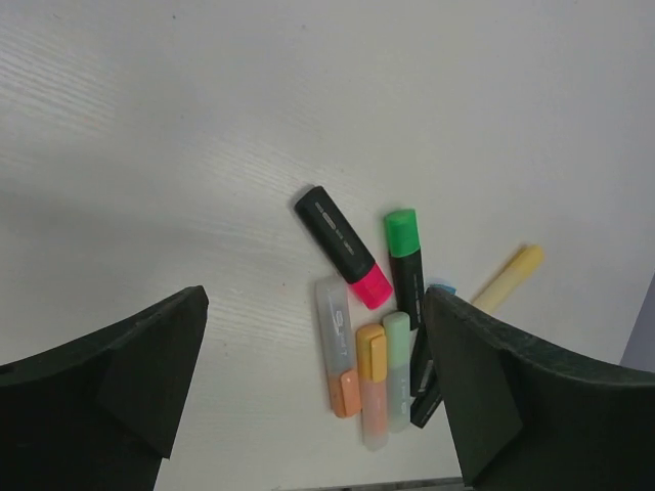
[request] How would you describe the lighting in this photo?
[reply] The lighting is rather dim, so the scene looks grey and muted.
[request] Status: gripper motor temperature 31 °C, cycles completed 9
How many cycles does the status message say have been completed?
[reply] The status message says 9 cycles have been completed.
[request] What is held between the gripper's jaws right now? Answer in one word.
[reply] Nothing
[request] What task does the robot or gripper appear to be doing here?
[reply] It seems to be picking up or sorting markers on a pale surface.
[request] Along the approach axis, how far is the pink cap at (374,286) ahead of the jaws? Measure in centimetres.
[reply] Along the tool axis, the pink cap at (374,286) sits beyond the tool tip by 8.5 cm.
